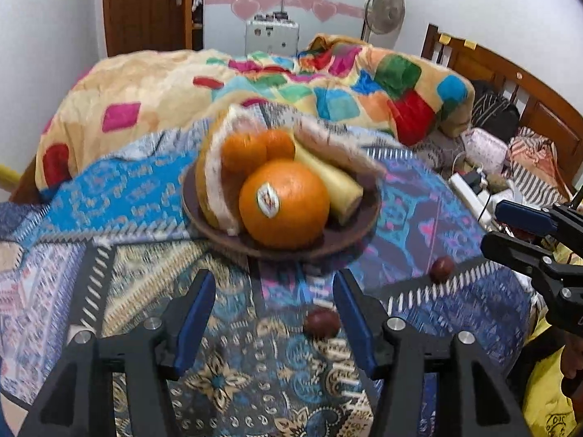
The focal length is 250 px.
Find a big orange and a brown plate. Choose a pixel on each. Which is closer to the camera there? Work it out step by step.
Big orange: pixel (284, 200), depth ≈ 16.2 cm
Brown plate: pixel (337, 237), depth ≈ 20.1 cm
Depths: 16.2 < 20.1
Closer: big orange
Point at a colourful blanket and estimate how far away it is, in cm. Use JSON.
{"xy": [170, 79], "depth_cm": 56.2}
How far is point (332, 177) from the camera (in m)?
0.207
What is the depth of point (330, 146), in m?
0.206
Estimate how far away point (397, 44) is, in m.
1.503
